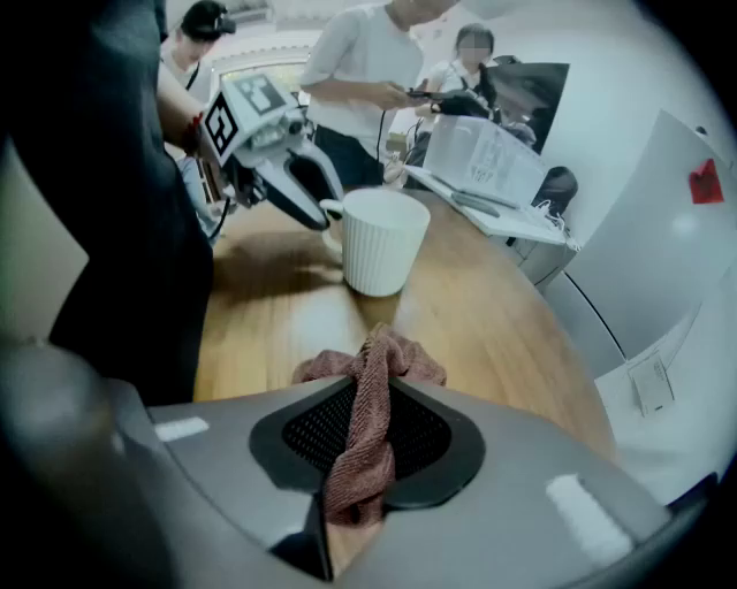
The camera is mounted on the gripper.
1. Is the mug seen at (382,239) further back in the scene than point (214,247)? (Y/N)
N.
